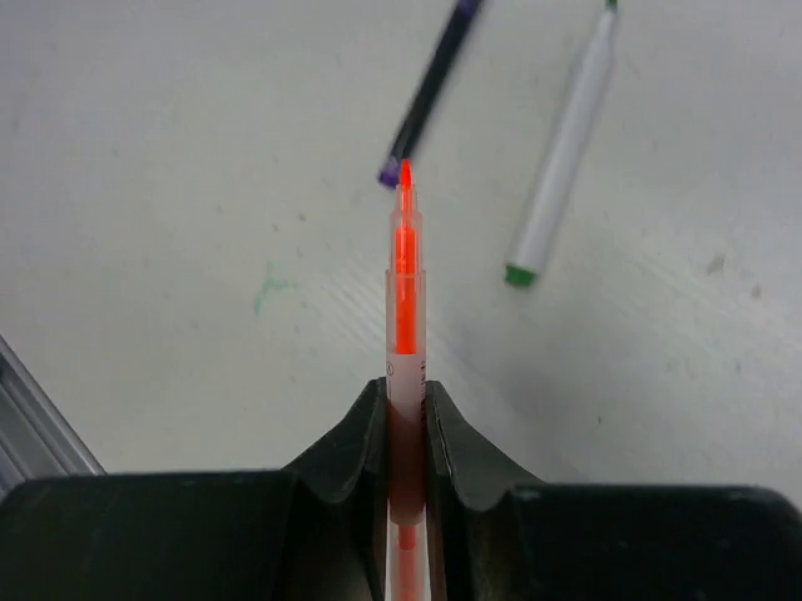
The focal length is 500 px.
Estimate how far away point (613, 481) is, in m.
0.18
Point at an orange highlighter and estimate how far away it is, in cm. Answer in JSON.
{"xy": [405, 274], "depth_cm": 11.3}
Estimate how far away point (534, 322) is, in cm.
19.2
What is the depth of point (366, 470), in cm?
8.0
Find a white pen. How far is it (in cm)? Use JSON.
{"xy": [528, 257], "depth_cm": 18.4}
